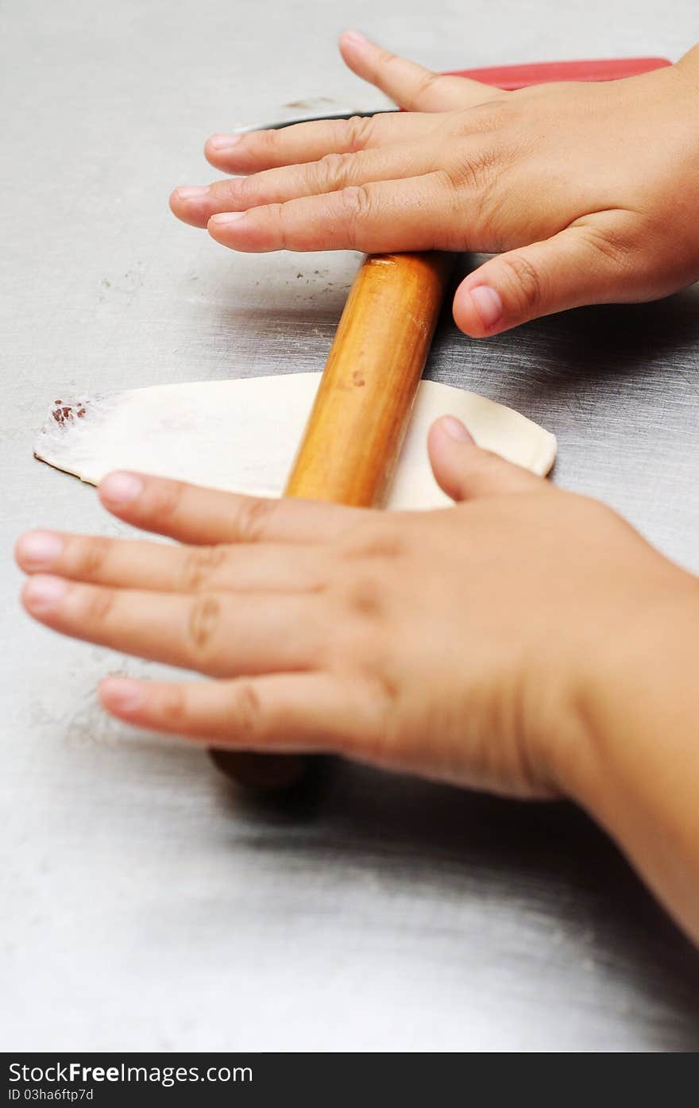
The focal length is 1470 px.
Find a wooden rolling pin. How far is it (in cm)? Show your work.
Location: (362, 417)
Opposite edges: (252, 785), (407, 257)
Apparent size = √((407 - 252)² + (785 - 257)²) = 550 px
Physical size ≈ 17.0 cm
Distance from the camera = focal length · physical size / apparent size = 1470 · 17.0 / 550 = 45.4 cm
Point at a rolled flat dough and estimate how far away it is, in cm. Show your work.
Location: (260, 435)
Opposite edges: (39, 435), (553, 440)
Apparent size = √((553 - 39)² + (440 - 435)²) = 514 px
Physical size ≈ 17.0 cm
Distance from the camera = focal length · physical size / apparent size = 1470 · 17.0 / 514 = 48.6 cm
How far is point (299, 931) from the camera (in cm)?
40.0
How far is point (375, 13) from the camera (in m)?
0.667
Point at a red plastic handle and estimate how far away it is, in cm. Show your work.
Location: (563, 71)
Opposite edges: (449, 75), (670, 64)
Apparent size = √((670 - 449)² + (75 - 64)²) = 221 px
Physical size ≈ 8.5 cm
Distance from the camera = focal length · physical size / apparent size = 1470 · 8.5 / 221 = 56.5 cm
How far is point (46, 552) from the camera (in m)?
0.400
